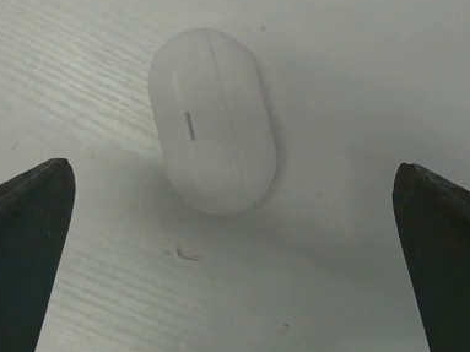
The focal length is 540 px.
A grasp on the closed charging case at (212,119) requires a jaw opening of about 0.04 m.
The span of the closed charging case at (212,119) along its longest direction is 0.07 m.
